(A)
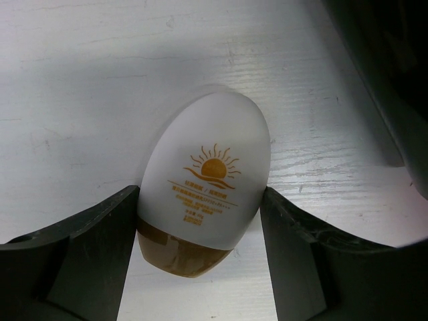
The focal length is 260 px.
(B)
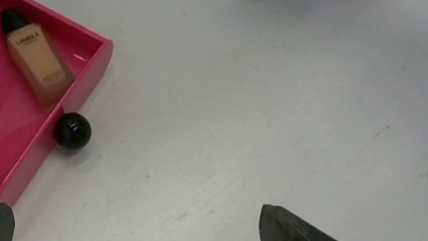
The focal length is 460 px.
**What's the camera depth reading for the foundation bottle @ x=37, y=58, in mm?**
376 mm

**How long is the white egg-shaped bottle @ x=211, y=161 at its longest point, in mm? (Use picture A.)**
97 mm

